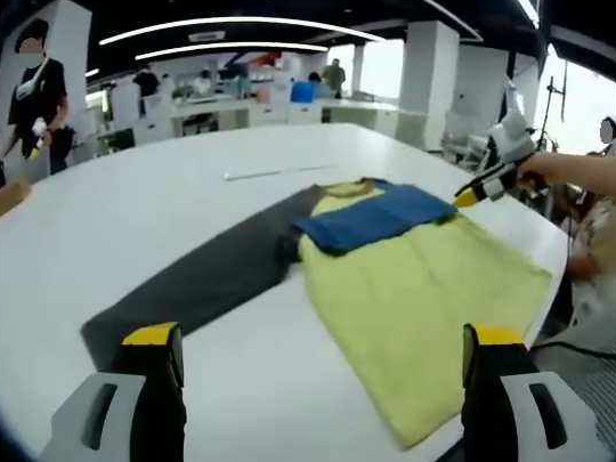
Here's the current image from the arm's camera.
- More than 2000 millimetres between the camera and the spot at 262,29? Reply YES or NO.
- YES
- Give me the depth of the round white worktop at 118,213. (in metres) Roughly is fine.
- 0.38 metres
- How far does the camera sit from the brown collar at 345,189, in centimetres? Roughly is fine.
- 47 centimetres
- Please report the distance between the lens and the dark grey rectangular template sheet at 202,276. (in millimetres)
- 268 millimetres
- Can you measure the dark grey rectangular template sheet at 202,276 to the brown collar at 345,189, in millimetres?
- 318 millimetres
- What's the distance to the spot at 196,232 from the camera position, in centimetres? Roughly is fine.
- 34 centimetres
